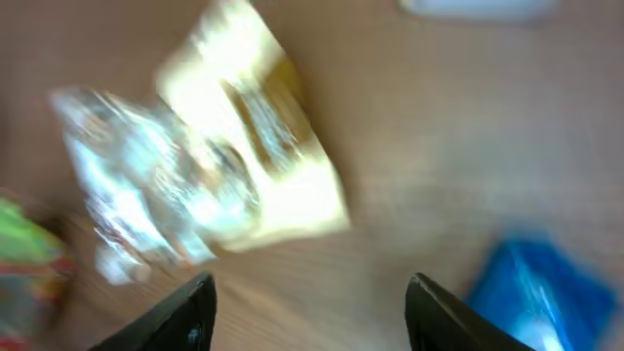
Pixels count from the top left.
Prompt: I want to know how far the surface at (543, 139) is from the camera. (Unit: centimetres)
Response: That's 17.5 centimetres.

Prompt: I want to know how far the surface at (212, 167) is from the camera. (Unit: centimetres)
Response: That's 22.1 centimetres.

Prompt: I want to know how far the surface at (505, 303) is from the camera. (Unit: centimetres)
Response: That's 16.7 centimetres.

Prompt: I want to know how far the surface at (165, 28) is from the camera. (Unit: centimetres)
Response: That's 31.0 centimetres.

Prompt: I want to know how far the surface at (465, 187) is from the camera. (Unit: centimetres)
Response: That's 18.8 centimetres.

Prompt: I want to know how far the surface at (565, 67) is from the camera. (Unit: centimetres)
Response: That's 17.5 centimetres.

